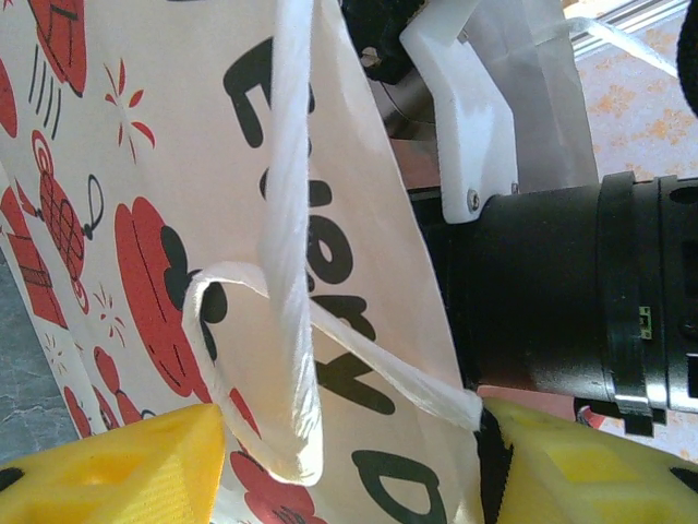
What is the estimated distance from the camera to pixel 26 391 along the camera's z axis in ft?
0.767

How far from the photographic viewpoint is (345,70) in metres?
0.078

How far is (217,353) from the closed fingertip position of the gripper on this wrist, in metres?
0.042

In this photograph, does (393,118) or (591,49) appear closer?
(393,118)

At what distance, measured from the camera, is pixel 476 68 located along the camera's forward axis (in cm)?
12.0

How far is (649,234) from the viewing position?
0.087 metres

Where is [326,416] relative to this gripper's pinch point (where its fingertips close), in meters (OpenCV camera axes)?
(-0.005, 0.003, 0.013)

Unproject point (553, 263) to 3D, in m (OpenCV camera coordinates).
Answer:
(0.047, 0.000, 0.096)

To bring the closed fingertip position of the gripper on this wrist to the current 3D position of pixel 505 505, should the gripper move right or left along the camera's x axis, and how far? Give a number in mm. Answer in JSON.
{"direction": "right", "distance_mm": 28}

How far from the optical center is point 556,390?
0.105 m

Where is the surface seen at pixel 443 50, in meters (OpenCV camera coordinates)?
(0.026, -0.054, 0.109)

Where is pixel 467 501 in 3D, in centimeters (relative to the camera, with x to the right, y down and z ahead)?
(2.7, 5.2, 9.2)

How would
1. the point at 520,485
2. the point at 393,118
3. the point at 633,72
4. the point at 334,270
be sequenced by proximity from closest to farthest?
the point at 520,485
the point at 334,270
the point at 393,118
the point at 633,72

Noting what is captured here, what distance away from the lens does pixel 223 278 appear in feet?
0.342

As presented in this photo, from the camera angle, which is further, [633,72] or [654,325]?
[633,72]

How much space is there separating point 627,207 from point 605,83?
0.791m

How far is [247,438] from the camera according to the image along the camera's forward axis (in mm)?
113

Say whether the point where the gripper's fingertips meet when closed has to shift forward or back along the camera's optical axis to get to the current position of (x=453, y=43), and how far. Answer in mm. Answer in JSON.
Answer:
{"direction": "forward", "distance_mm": 19}

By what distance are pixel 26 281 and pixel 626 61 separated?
86.7 cm

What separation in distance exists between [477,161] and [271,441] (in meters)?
0.089

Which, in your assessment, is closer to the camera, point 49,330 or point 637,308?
point 637,308

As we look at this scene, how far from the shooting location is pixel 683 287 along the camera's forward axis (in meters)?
0.083

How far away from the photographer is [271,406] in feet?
0.354

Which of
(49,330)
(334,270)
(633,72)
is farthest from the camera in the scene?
(633,72)

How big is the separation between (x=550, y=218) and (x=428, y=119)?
51 mm

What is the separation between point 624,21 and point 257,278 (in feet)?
2.813
